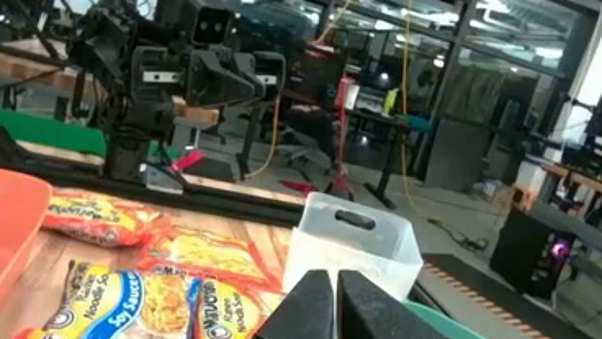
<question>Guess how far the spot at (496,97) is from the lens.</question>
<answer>Close to 4.403 meters.</answer>
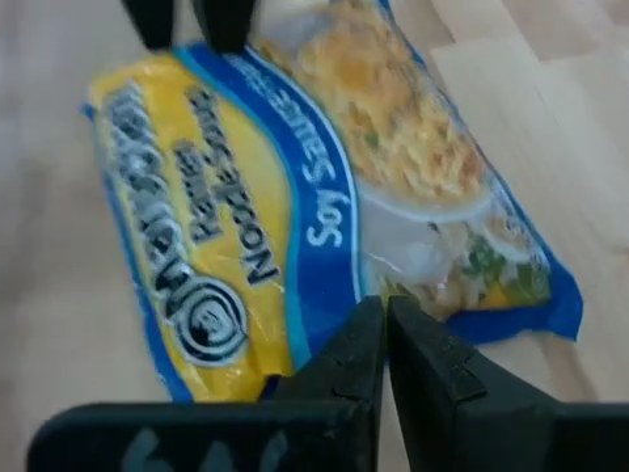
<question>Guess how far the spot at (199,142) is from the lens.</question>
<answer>Close to 0.124 meters.</answer>
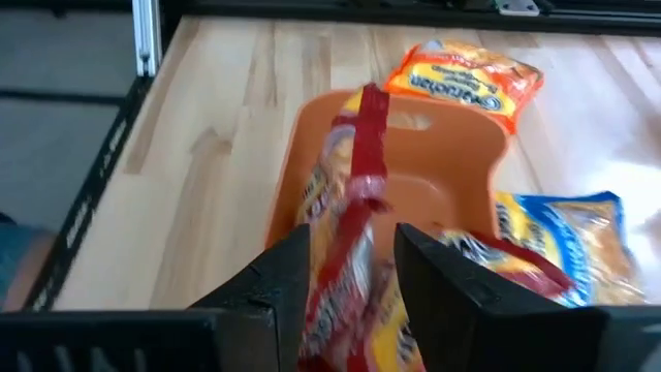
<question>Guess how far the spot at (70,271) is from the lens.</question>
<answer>Close to 0.238 meters.</answer>
